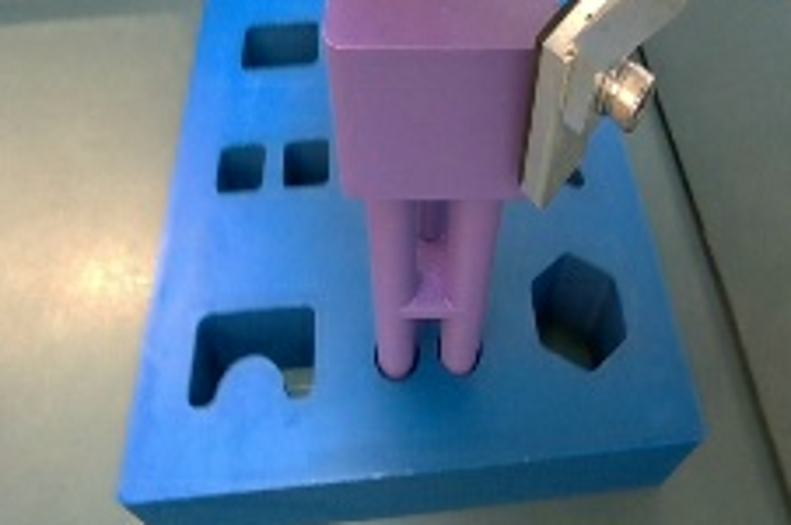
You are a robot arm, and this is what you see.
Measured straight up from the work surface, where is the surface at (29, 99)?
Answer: 0 mm
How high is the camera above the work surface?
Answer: 263 mm
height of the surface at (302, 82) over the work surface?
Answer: 50 mm
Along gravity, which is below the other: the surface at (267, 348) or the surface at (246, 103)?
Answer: the surface at (267, 348)
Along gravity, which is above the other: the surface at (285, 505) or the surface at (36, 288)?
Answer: the surface at (285, 505)
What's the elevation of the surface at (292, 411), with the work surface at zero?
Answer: 50 mm
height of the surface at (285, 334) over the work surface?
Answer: 33 mm
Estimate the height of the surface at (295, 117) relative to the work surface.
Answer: 50 mm
